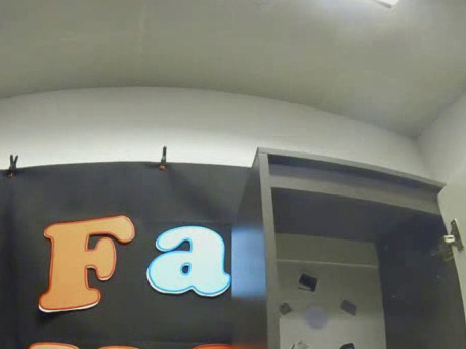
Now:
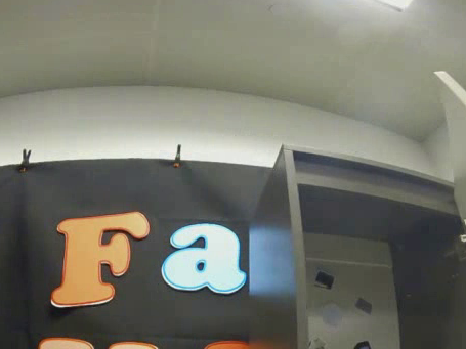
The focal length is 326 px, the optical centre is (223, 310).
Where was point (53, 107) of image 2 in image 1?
[43, 111]
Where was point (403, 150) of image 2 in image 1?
[392, 148]
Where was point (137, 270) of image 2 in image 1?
[123, 274]
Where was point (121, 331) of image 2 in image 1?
[108, 334]
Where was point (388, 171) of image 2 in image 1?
[368, 171]
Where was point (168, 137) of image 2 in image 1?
[154, 139]
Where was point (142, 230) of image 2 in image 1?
[128, 234]
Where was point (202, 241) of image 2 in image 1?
[187, 243]
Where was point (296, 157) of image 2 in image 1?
[271, 160]
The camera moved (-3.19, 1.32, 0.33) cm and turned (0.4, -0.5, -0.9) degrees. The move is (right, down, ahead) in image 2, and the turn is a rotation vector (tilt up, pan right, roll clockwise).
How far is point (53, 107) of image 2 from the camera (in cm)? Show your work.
Same point in image 1: (43, 111)
Lens distortion: too large to triangulate
Estimated depth: about 146.9 cm
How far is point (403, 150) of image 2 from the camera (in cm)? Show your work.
Same point in image 1: (392, 148)
Lens distortion: too large to triangulate
Estimated depth: about 174.8 cm
